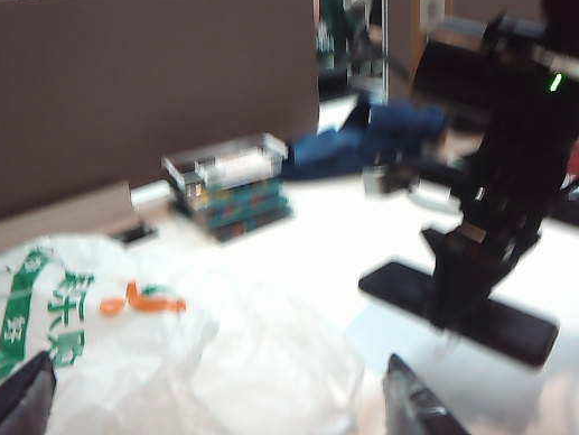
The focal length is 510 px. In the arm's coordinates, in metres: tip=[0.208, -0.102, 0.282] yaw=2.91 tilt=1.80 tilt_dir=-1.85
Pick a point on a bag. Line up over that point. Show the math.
Bag: at (123, 346)
Going straight down, the gripper lands: below the image
Gap right in the image ≈ -0.096 m
Gap up in the image ≈ 0.189 m
Image right, in the arm's axes = (cos(yaw), sin(yaw)) = (cos(2.91), sin(2.91)) = (-0.973, 0.230)
Image up, in the arm's axes = (-sin(yaw), cos(yaw)) = (-0.230, -0.973)
Move = gap right × image right + gap up × image up = -0.096 × (-0.973, 0.230) + 0.189 × (-0.230, -0.973) = (0.050, -0.206) m
New position = tip + move = (0.208, -0.102) + (0.050, -0.206) = (0.258, -0.308) m
Length of the move = √(0.050² + (-0.206)²) = 0.212 m
Lined up to begin with (within 0.02 m)? 0.212 ≥ 0.02, so no
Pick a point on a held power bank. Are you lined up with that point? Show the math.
Held power bank: at (509, 323)
Going straight down, the gripper lands: below the image
Gap right in the image ≈ 0.162 m
Gap up in the image ≈ 0.252 m
Image right, in the arm's axes = (cos(yaw), sin(yaw)) = (cos(2.91), sin(2.91)) = (-0.973, 0.230)
Image up, in the arm's axes = (-sin(yaw), cos(yaw)) = (-0.230, -0.973)
Move = gap right × image right + gap up × image up = 0.162 × (-0.973, 0.230) + 0.252 × (-0.230, -0.973) = (-0.216, -0.208) m
New position = tip + move = (0.208, -0.102) + (-0.216, -0.208) = (-0.008, -0.310) m
Length of the move = √((-0.216)² + (-0.208)²) = 0.300 m
Lined up (within 0.02 m)? 0.300 ≥ 0.02, so no
